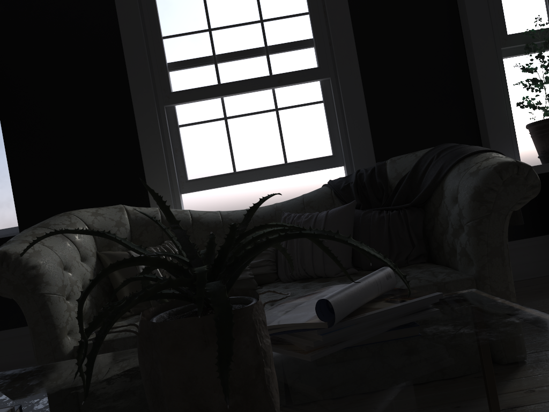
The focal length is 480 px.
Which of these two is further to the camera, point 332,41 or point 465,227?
point 332,41

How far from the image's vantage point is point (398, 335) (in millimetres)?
1014

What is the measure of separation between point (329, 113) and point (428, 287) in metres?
2.01

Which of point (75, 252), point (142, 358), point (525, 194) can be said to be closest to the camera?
point (142, 358)

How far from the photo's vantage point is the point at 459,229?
2.49m

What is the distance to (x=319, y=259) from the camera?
2.84 meters

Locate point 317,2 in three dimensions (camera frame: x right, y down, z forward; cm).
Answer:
(35, -172, 385)

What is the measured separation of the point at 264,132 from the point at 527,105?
81.7 inches

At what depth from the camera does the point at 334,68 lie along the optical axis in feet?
12.7

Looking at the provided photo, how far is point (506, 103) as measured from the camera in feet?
12.7

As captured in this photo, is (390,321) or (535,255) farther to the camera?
(535,255)

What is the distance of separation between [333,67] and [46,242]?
8.33 feet

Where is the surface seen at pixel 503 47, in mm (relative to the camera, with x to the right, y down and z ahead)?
(1862, -1365, 3863)

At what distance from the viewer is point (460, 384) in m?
0.74

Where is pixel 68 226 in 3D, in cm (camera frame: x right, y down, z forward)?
(-122, 6, 282)

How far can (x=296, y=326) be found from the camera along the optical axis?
3.01ft

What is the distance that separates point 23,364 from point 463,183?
3618 millimetres

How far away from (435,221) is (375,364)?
206cm

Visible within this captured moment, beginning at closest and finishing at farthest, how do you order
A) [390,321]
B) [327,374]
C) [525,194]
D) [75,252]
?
[327,374], [390,321], [525,194], [75,252]

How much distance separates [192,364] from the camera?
0.62 m

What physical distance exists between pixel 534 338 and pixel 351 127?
309cm

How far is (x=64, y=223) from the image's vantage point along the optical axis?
9.25 ft

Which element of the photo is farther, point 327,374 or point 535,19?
point 535,19
